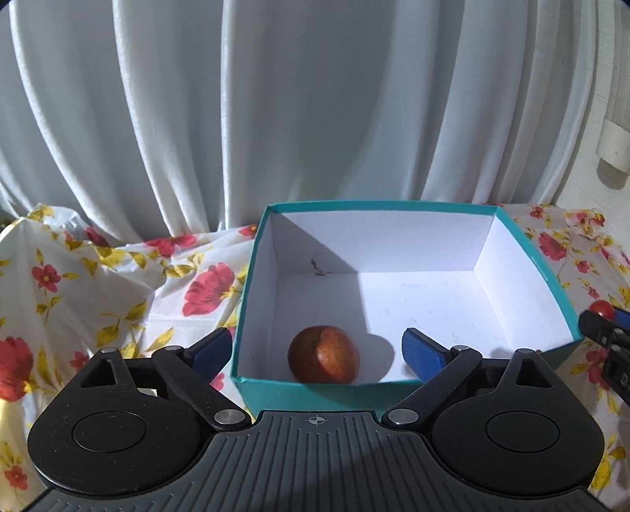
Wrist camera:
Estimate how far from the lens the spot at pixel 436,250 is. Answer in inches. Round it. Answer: 14
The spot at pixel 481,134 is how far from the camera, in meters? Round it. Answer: 0.41
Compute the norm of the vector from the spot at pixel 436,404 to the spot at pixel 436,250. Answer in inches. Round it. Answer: 13
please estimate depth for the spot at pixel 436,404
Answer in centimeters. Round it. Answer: 6
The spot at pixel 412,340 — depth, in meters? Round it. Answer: 0.12
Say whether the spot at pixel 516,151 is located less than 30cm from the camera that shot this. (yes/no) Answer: No
